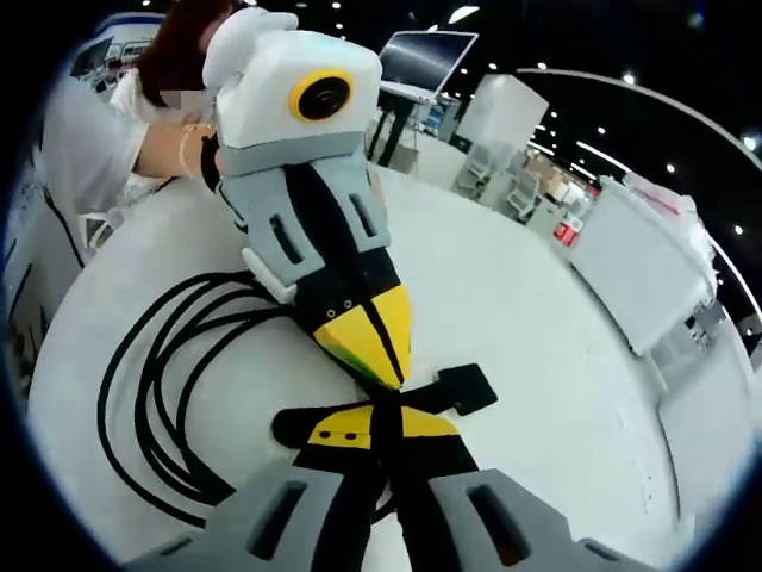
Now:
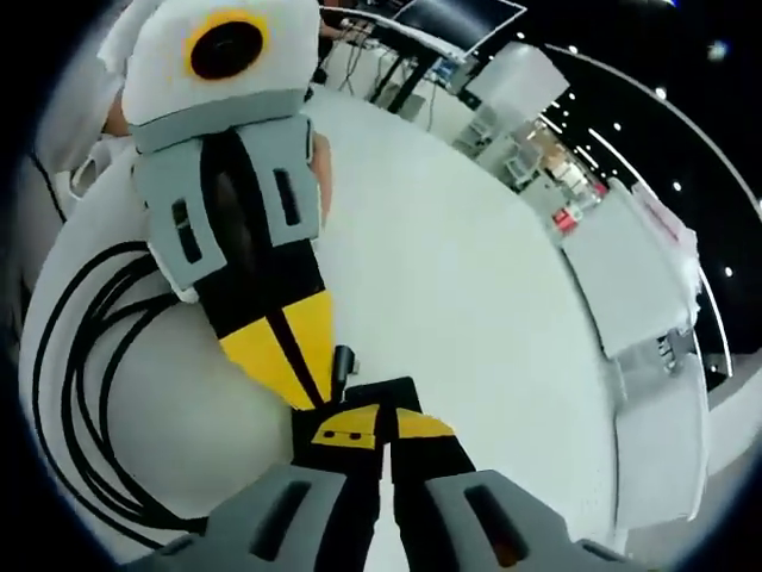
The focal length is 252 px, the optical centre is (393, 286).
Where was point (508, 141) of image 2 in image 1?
[505, 175]
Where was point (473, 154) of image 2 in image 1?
[475, 196]
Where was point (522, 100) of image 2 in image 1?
[509, 132]
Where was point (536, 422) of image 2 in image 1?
[560, 429]
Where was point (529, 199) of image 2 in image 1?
[535, 227]
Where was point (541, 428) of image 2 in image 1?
[568, 435]
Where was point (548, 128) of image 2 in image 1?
[540, 153]
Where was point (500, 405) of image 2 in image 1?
[512, 415]
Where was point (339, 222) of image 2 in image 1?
hidden
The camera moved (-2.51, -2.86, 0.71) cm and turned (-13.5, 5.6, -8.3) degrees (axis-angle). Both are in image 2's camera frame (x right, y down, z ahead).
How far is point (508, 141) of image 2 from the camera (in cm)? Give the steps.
Match in image 1: (505, 175)
Lens distortion: too large to triangulate
Estimated depth ≈ 271.6 cm
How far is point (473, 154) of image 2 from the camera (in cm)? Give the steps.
Match in image 1: (475, 196)
Lens distortion: too large to triangulate
Estimated depth ≈ 335.4 cm
